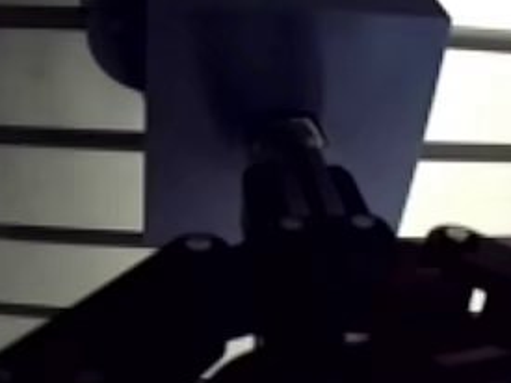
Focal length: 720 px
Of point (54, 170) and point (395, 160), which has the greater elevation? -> Point (395, 160).
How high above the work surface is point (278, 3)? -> 6.6 cm.
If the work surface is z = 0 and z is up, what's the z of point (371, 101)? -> 7.0 cm.
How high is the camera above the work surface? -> 22.0 cm.
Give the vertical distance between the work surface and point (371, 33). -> 6.9 cm.
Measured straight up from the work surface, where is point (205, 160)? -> 7.1 cm.
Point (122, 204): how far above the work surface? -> 0.0 cm.
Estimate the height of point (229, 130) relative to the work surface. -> 7.1 cm.
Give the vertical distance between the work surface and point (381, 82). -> 7.0 cm.
